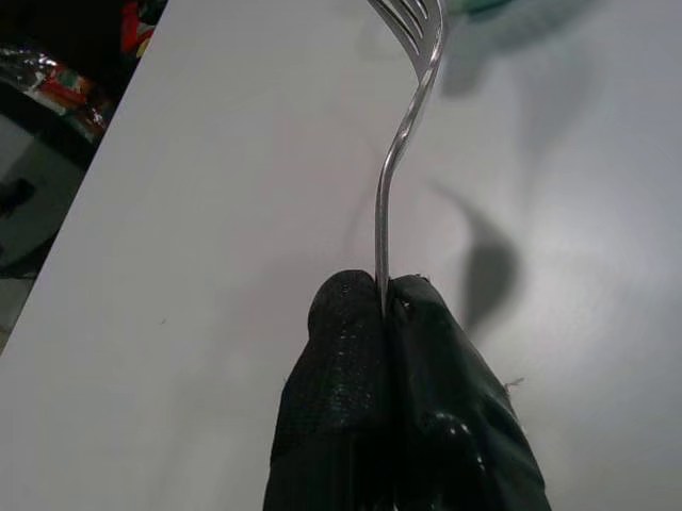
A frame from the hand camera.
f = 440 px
(1) what is distance of the spot at pixel 234,311 to the camera
Give it in centimeters. No need to be exact. Number only.
Solution: 18
(2) So how far away from us is the spot at pixel 515,254 in this picture, in centimeters? No need to be exact. Number only.
Solution: 13
(3) When you look at this picture and think about how far things are from the camera, which would you say is nearer, the spot at pixel 493,180 or the spot at pixel 591,326?
Solution: spot at pixel 591,326
(4) Quick check: how far is the spot at pixel 234,311 from the spot at pixel 591,326, in centimeters? No need to be exact. Number only.
Solution: 13
(5) Along the viewing direction, how far away is the spot at pixel 472,230, in centimeters? No need to be exact. Number only.
Solution: 15
(6) Looking at this photo, what's the depth of the spot at pixel 322,128, in centimeters? No need to be exact. Number only.
Solution: 21
